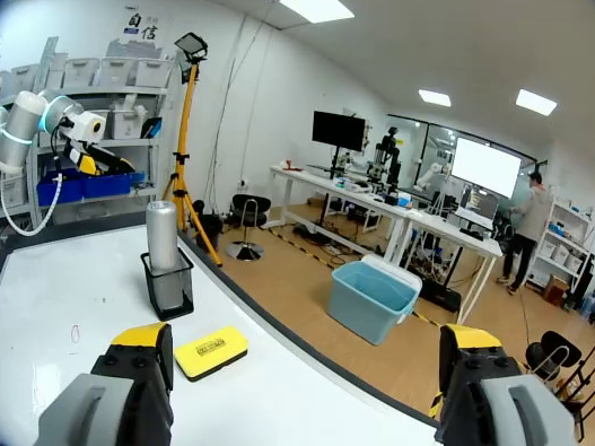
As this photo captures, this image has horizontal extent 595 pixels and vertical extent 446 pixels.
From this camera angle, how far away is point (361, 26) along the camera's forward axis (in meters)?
2.087

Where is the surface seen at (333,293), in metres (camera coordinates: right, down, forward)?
(0.234, 0.458, 1.499)

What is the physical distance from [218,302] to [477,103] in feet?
16.006

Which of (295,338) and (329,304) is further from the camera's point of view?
(329,304)

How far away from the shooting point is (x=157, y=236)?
0.304m

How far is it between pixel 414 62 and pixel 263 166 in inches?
109.03

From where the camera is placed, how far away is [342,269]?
1567 millimetres

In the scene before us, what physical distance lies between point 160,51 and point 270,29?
1.700m

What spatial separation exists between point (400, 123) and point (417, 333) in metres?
5.351

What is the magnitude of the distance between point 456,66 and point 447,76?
0.464m

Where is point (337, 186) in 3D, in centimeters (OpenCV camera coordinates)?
(35.6, -32.7, 211.6)

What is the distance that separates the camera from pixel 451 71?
2400 millimetres

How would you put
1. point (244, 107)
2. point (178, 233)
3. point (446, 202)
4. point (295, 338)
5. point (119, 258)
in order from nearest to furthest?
1. point (295, 338)
2. point (119, 258)
3. point (178, 233)
4. point (446, 202)
5. point (244, 107)

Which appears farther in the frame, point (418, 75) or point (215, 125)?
point (418, 75)

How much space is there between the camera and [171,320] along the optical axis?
347mm

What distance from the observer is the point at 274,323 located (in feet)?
1.330

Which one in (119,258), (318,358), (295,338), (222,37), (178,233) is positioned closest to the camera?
(318,358)

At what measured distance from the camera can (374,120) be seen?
495.8 centimetres

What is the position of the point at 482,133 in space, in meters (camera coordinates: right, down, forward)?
(4.196, -2.064, 3.930)

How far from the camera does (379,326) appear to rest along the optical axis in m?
1.277

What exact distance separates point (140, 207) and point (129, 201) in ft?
0.459

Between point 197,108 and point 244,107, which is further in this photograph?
point 244,107

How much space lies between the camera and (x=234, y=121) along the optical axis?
2.635 meters
